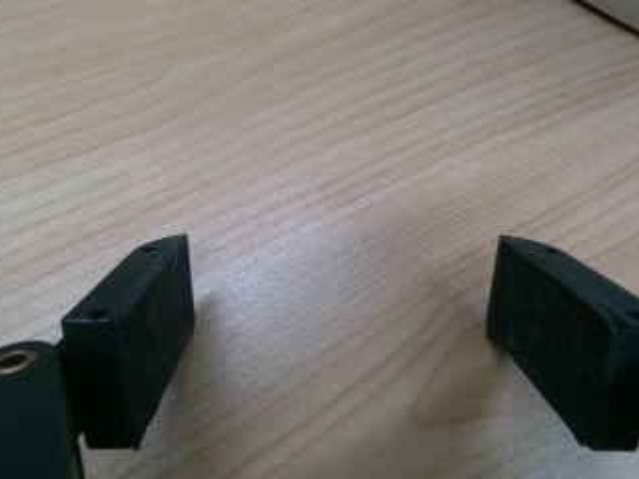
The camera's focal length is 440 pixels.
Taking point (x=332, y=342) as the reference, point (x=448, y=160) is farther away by 0.028m.
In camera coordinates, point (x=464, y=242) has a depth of 0.118m.
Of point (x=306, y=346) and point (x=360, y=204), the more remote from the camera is point (x=360, y=204).
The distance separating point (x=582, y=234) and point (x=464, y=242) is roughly 0.033m.
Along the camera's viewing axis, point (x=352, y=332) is 0.105m out.
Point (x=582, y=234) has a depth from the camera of 0.121m.
